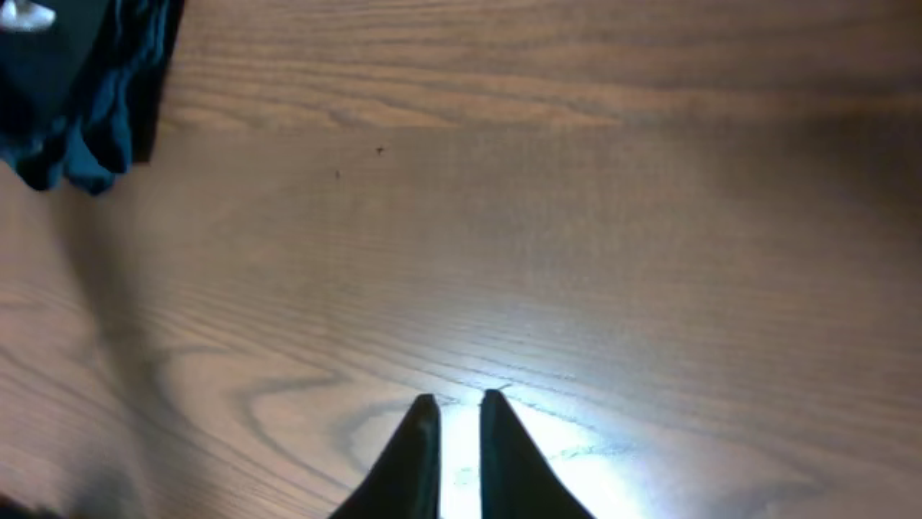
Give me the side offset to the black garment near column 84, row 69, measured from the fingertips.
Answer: left by 29.5 cm
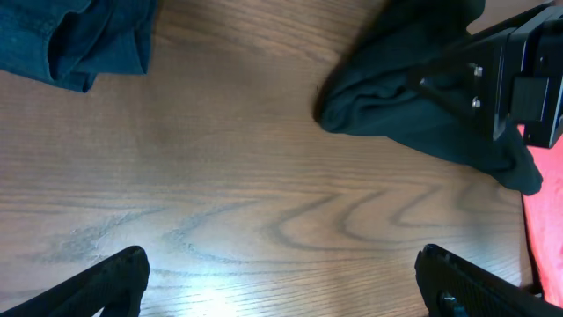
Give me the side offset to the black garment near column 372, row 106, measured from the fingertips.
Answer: right by 12.2 cm
